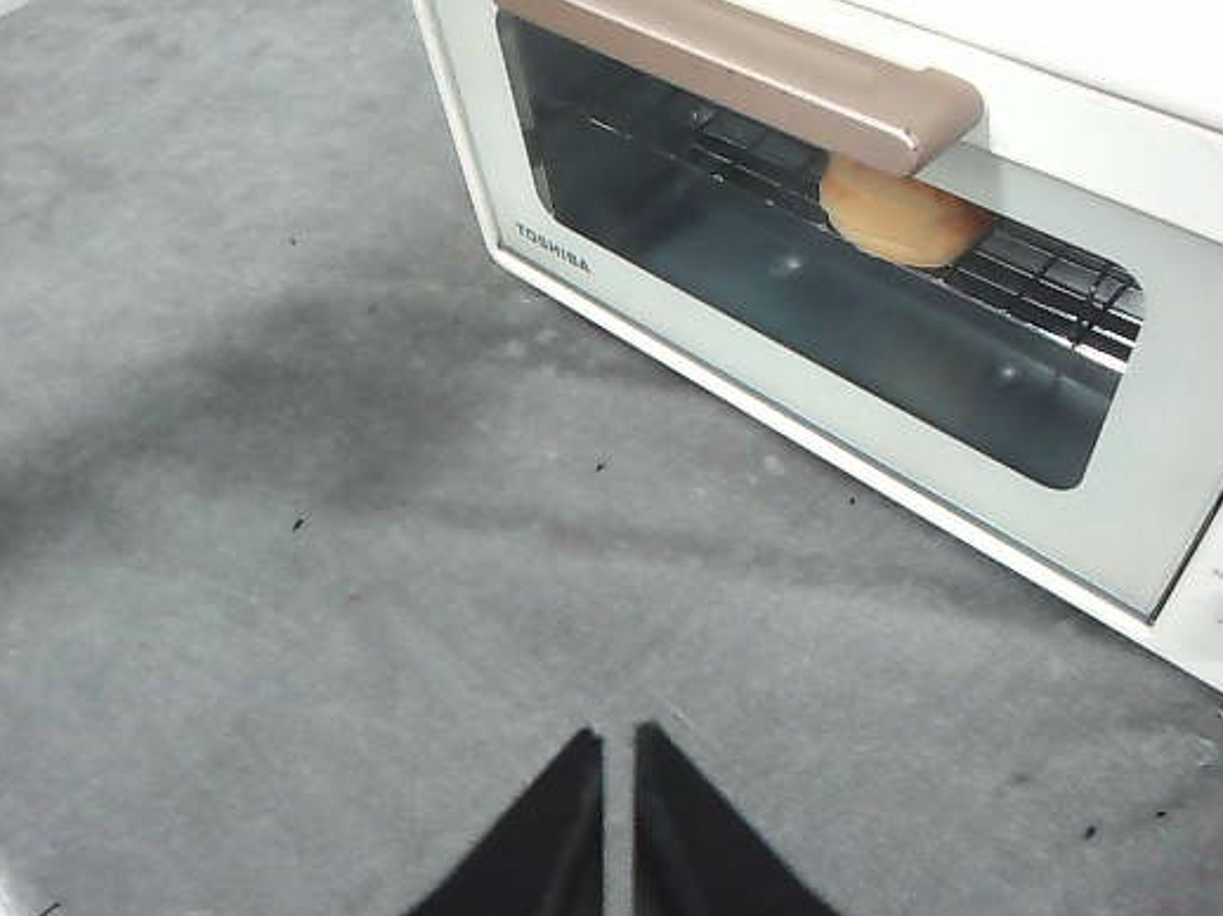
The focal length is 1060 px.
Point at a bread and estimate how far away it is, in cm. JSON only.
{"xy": [903, 220], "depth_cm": 31.4}
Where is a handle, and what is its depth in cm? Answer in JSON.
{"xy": [874, 109], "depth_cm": 22.9}
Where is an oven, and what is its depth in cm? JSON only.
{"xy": [723, 149], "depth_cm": 47.4}
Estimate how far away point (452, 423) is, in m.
0.442
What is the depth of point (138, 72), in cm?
62.5
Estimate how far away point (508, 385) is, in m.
0.450
